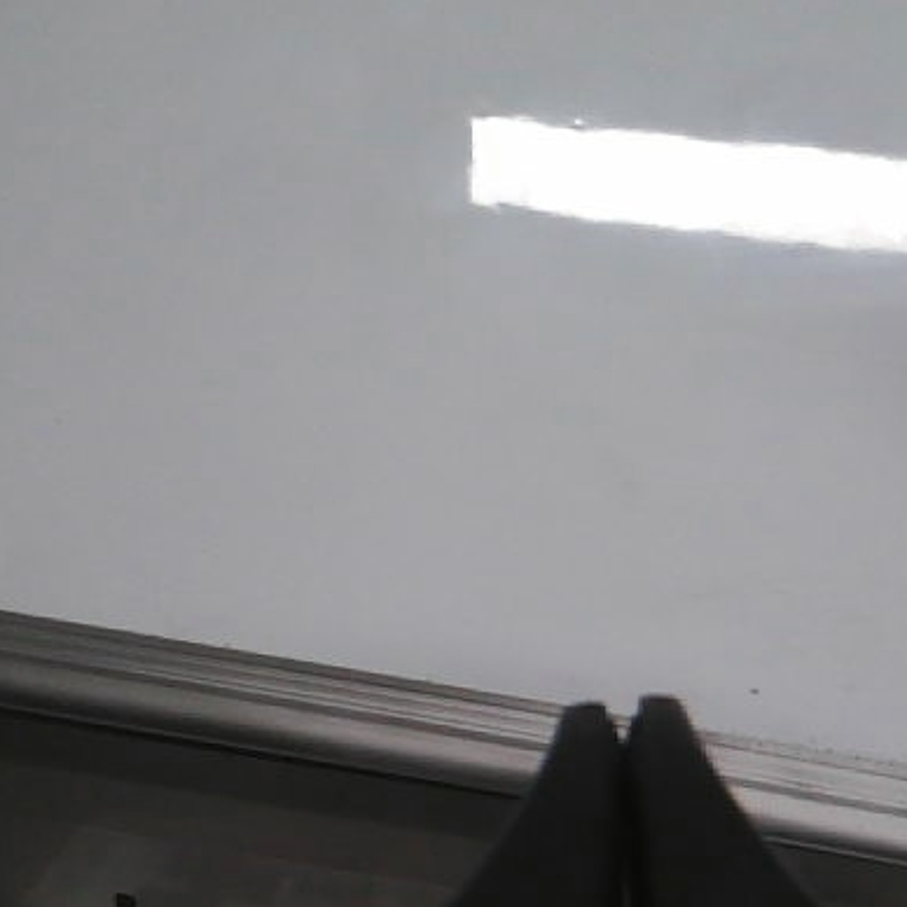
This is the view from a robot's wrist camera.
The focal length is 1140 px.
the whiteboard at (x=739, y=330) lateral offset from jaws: 0.032 m to the right
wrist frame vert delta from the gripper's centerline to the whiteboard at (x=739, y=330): 0.003 m up
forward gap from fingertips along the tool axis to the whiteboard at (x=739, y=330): 0.186 m
